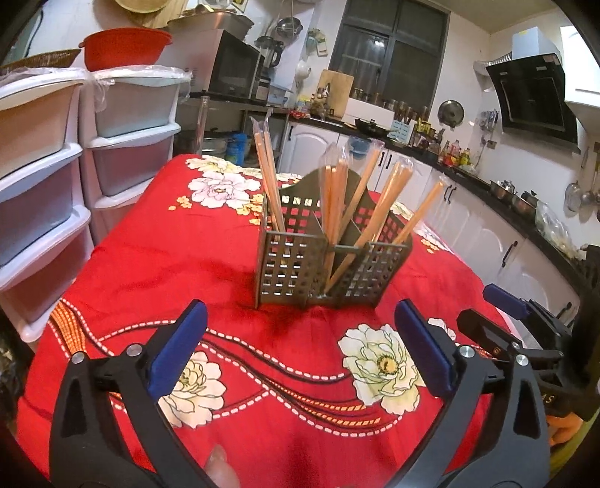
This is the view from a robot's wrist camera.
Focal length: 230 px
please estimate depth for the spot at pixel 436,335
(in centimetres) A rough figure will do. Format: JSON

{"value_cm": 8}

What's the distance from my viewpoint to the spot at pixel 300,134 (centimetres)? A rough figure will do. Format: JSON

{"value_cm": 172}

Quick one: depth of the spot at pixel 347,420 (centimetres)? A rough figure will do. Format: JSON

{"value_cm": 16}

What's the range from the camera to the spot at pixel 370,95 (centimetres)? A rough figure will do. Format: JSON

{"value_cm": 198}

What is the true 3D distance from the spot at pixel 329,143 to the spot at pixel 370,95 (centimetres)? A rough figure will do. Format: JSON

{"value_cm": 92}

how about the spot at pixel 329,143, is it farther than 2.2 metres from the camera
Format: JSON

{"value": false}

